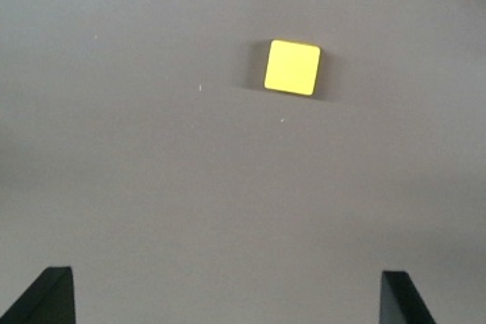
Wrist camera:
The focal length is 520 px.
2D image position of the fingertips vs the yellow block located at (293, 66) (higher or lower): Lower.
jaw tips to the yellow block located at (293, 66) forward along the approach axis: 38.0 centimeters.
